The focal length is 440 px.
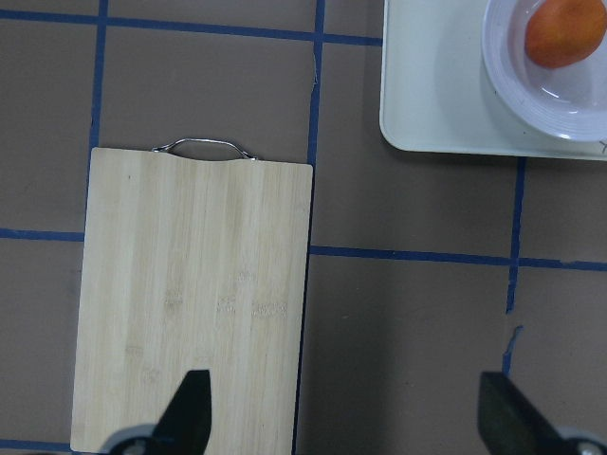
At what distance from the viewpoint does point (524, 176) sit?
1.649ft

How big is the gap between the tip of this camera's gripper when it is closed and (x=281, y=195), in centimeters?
34.7

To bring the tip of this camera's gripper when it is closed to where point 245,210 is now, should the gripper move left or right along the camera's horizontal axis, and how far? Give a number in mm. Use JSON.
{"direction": "left", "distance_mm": 82}

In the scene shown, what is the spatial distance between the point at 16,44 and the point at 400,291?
1.687 ft

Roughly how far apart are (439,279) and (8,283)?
1.600 feet

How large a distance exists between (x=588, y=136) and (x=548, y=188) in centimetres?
7.4

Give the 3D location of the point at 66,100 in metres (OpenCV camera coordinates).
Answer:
(-0.269, -0.141, 0.490)

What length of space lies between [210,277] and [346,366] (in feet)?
0.61

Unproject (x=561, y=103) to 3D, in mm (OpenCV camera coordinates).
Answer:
(291, -142, 503)

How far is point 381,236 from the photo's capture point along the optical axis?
1.644 ft

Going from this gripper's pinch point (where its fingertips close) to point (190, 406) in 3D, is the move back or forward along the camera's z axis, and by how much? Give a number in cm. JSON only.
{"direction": "back", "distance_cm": 3.6}

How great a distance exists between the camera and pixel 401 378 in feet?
1.65

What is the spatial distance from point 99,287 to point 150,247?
2.84 inches

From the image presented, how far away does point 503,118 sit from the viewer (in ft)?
1.64

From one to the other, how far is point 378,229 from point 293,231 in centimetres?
9.8

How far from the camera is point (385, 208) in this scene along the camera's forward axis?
501mm

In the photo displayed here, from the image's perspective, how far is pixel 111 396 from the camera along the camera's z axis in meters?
0.49

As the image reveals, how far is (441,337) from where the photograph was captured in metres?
0.50

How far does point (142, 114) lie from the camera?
1.614 ft

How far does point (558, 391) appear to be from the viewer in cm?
50.5

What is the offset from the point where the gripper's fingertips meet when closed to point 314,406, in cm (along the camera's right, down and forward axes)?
(-0.4, 14.7, 34.2)

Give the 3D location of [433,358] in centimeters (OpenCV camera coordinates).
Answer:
(14.5, 15.2, 50.3)
